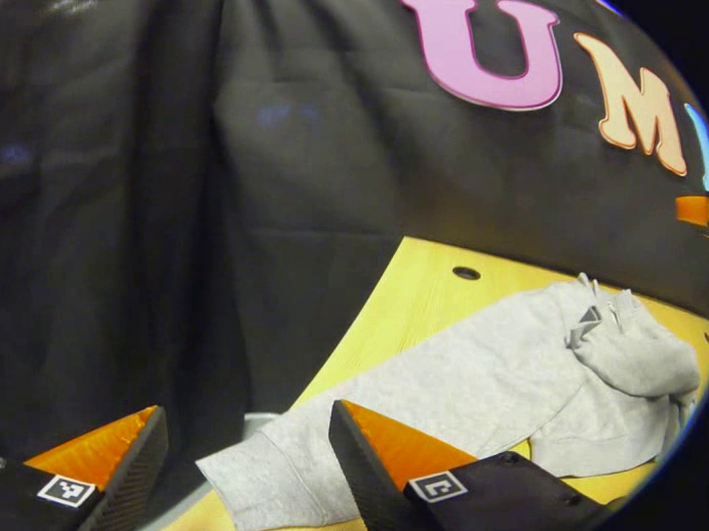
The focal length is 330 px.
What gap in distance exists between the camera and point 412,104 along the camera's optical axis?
0.574 metres

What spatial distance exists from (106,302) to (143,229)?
13.0 centimetres

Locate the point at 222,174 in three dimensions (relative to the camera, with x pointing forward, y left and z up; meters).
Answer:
(0.645, 0.276, 0.228)

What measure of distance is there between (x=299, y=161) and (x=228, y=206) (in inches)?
7.70

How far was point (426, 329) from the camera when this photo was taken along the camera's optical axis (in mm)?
406

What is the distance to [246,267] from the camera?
0.759 meters

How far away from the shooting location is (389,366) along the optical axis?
32.8 centimetres

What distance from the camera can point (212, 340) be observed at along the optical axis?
0.670 m

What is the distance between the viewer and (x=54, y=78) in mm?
177

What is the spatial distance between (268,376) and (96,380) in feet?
2.087

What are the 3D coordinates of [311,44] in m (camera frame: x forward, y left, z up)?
(0.534, 0.041, 0.513)

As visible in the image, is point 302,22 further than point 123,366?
Yes

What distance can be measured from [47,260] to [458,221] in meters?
0.702

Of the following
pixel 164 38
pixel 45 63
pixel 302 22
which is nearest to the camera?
pixel 45 63

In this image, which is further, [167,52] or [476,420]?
[167,52]

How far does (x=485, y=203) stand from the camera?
0.635 metres

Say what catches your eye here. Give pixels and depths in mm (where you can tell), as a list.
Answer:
- grey zip-neck sweatshirt (493, 376): 321 mm
- collar (637, 356)
- wooden table (410, 289): 504 mm

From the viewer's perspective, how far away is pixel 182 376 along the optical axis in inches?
20.78
